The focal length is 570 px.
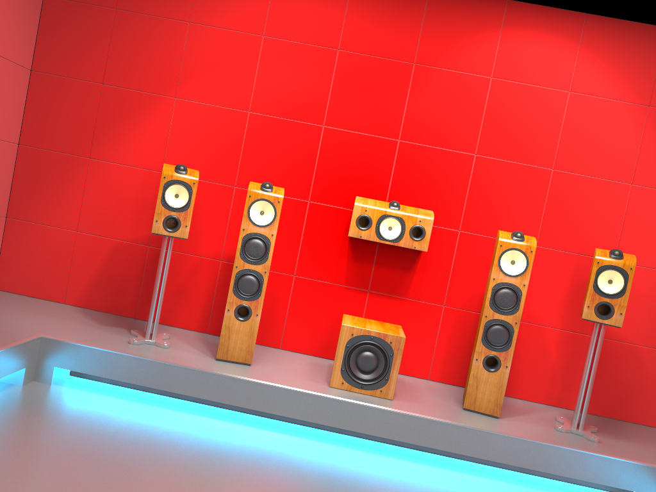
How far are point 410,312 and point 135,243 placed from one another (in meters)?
1.89

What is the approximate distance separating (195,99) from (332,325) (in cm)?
175

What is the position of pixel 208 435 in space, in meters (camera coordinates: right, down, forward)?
(-0.59, 0.94, 2.80)

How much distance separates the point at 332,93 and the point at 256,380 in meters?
1.88

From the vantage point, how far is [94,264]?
12.6 feet

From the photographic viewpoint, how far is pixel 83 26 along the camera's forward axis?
3.77 meters

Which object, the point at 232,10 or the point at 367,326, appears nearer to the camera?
the point at 367,326

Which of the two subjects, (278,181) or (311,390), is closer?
(311,390)

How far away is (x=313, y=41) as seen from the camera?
3.69 meters

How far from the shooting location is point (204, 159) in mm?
3759

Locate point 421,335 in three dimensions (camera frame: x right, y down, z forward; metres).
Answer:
(0.61, 0.59, 3.72)

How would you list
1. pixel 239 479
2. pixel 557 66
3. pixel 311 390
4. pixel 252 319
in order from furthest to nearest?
pixel 557 66 → pixel 252 319 → pixel 311 390 → pixel 239 479

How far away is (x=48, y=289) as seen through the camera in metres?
3.85

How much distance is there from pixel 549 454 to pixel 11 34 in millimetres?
3970

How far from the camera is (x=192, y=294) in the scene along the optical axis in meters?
3.80

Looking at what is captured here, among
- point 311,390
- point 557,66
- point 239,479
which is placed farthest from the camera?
point 557,66

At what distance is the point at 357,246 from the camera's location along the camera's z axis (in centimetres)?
372

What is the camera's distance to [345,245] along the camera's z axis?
373 cm

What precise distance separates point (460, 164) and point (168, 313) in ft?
7.10

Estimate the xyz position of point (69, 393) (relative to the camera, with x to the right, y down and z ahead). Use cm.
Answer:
(-136, 78, 299)

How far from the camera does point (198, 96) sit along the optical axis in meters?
3.74

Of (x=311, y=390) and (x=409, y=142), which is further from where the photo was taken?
(x=409, y=142)

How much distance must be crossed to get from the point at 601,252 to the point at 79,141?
3.33m
